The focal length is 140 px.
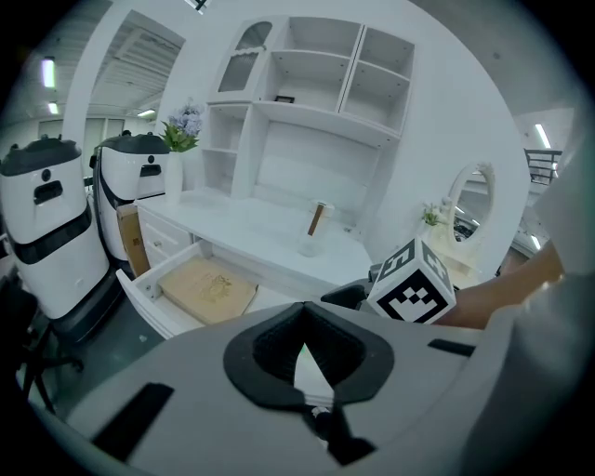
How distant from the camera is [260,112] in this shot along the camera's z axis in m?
0.596

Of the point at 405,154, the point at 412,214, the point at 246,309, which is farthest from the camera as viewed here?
the point at 412,214

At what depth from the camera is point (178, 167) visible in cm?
41.8

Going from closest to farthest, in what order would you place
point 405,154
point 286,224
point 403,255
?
point 403,255
point 286,224
point 405,154

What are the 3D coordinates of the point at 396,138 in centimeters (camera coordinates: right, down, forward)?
(41.7, -42.4, 46.1)

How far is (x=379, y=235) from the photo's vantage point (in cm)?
87.4

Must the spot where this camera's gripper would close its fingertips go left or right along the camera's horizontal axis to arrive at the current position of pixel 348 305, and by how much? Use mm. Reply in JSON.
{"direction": "right", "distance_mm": 81}

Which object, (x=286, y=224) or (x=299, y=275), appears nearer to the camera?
(x=299, y=275)

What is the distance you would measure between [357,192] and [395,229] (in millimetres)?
364

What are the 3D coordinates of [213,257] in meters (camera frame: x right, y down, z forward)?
(-0.315, 0.080, 0.461)

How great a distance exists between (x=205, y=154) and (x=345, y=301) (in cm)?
97.0

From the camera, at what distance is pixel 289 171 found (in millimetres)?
838

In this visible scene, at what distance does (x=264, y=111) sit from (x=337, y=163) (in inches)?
19.98

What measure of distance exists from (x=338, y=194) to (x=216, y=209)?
0.685 meters

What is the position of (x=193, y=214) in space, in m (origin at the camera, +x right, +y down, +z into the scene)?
(-0.395, -0.081, 0.448)

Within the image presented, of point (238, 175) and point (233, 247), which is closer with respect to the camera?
point (233, 247)

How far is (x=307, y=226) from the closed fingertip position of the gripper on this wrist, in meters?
0.271

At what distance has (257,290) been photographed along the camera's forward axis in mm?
401

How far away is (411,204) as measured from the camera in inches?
30.07

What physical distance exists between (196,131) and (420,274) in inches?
25.29

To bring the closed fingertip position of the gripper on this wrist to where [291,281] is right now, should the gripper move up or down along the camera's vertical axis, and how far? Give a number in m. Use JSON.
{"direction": "down", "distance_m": 0.092}

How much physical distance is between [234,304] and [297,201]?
0.719 m

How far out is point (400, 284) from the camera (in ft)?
0.344

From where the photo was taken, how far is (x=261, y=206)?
737 millimetres

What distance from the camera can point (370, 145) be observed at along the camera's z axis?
68.8cm

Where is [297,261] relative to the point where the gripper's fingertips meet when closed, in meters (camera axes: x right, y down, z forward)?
(-0.013, 0.017, 0.269)

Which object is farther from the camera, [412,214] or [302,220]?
[412,214]
